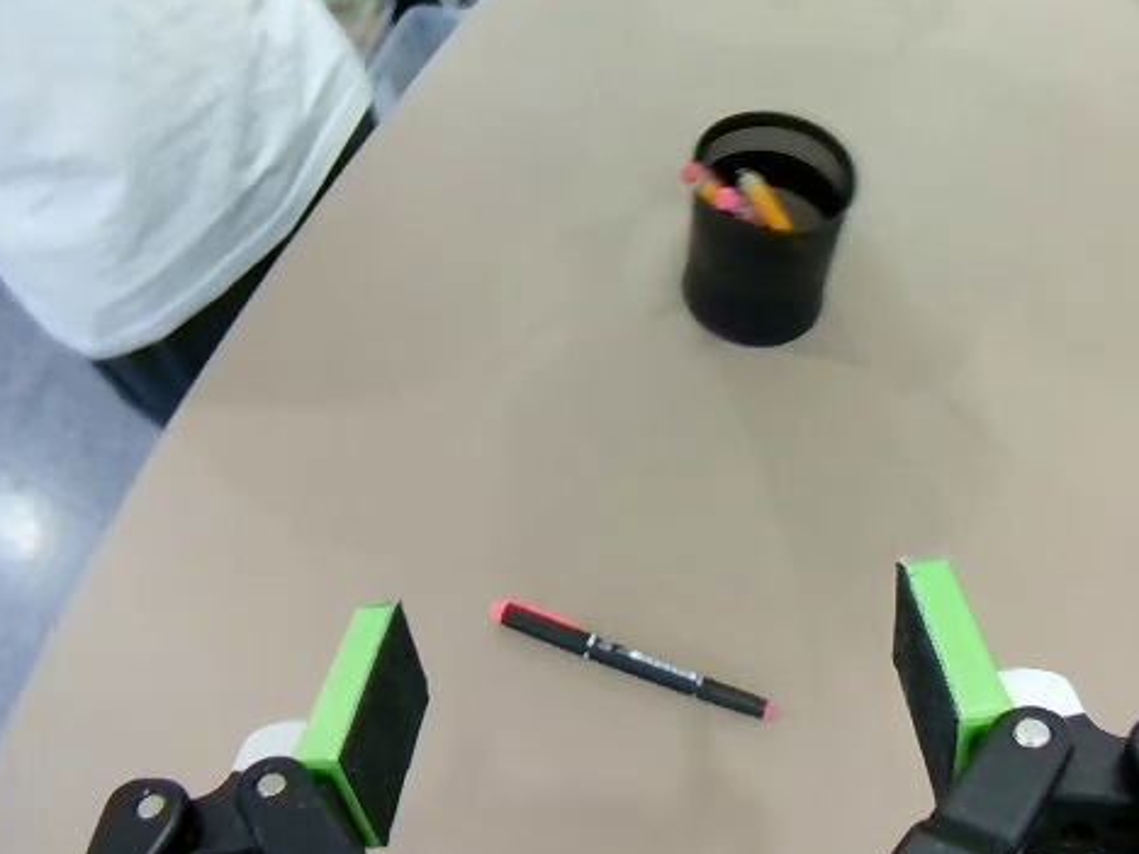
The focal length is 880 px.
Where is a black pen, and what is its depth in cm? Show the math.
Pixel: (509, 614)
Edges: (496, 607), (769, 716)
Apparent size = sqrt((769 - 496)**2 + (716 - 607)**2) = 294 px
Real size ~ 13.6 cm
Distance from the camera = focal length * real size / apparent size = 880 * 13.6 / 294 = 40.7 cm
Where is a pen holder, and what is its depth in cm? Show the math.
Pixel: (753, 281)
Edges: (760, 344), (779, 116)
Apparent size = sqrt((779 - 760)**2 + (344 - 116)**2) = 229 px
Real size ~ 12.3 cm
Distance from the camera = focal length * real size / apparent size = 880 * 12.3 / 229 = 47.3 cm
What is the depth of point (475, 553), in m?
0.424
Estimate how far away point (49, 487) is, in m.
1.445
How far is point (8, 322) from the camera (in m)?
1.649
